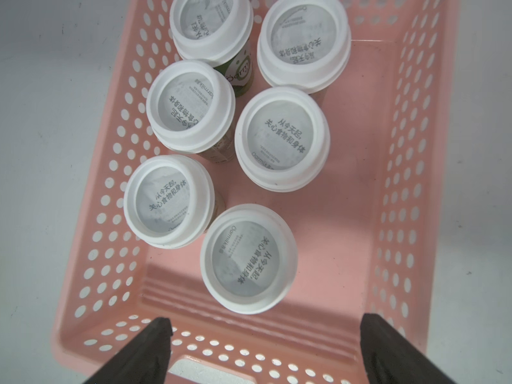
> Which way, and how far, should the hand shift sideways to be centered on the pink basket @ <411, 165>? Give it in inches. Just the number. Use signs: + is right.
4.7
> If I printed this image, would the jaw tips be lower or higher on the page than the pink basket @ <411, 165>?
lower
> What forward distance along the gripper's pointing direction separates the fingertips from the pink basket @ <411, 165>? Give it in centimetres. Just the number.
10.1
